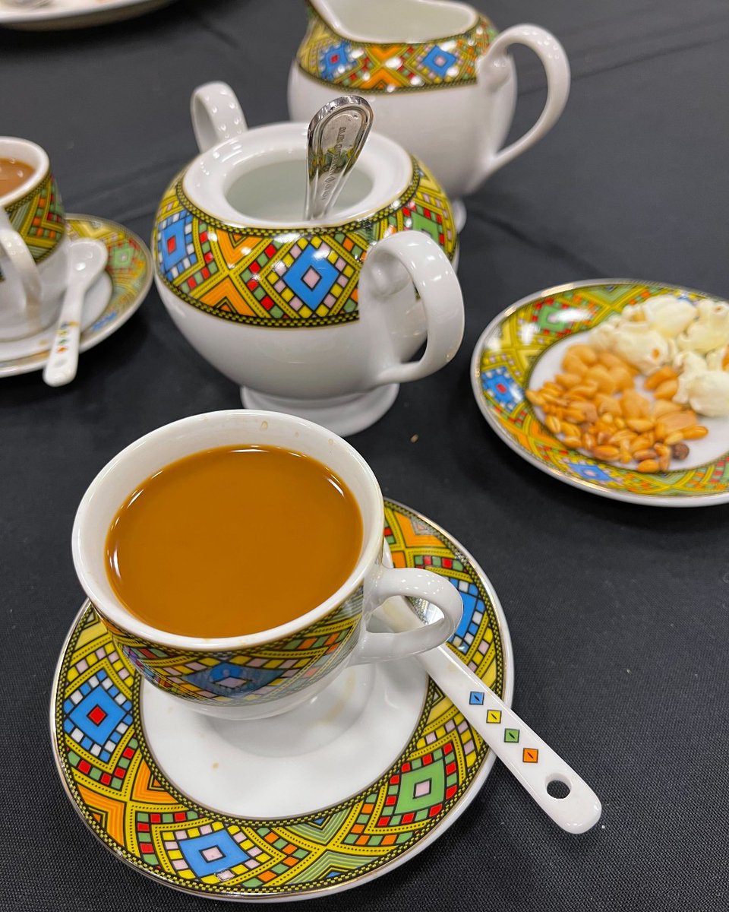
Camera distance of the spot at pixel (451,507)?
368 millimeters.
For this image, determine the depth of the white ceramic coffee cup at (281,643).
247 millimeters.
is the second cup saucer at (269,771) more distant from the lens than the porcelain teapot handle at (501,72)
No.
